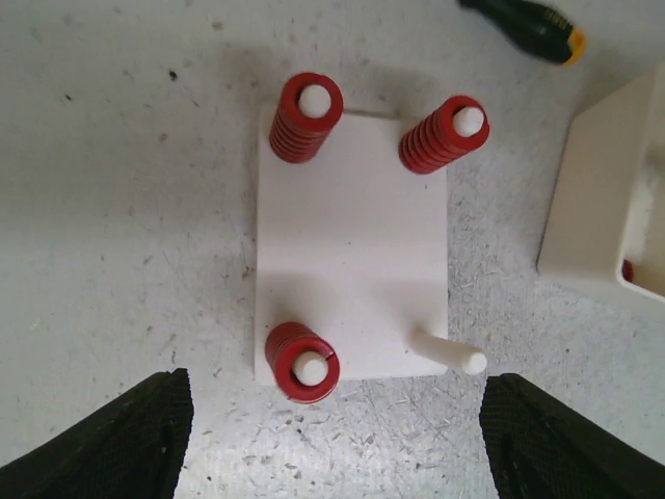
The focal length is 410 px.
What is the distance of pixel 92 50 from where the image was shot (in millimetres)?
222

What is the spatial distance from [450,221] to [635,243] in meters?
0.166

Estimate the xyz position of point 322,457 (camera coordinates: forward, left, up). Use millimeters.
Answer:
(242, 10, -122)

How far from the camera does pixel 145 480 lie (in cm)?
7.7

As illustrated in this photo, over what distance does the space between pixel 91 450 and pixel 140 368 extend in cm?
17.6

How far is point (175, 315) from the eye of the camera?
22.5cm

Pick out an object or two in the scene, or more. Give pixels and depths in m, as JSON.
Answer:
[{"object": "white plate", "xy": [353, 260], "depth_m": 0.242}, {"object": "peg", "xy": [450, 352], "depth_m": 0.207}, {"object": "bench", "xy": [125, 208], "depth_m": 0.221}]

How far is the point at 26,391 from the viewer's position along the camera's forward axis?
0.666 feet

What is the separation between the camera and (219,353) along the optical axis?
0.755ft

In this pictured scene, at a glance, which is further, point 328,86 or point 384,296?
point 384,296

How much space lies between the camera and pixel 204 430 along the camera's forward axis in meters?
0.225

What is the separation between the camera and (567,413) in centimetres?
7.2

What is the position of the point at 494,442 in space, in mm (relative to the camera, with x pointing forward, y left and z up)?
(87, -34, -41)

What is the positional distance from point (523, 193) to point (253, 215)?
195mm

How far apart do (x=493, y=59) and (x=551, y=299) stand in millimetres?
182

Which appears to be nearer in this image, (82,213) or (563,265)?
(82,213)

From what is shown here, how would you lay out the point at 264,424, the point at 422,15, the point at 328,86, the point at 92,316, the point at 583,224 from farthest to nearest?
1. the point at 422,15
2. the point at 583,224
3. the point at 264,424
4. the point at 92,316
5. the point at 328,86

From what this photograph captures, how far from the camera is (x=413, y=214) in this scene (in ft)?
0.832
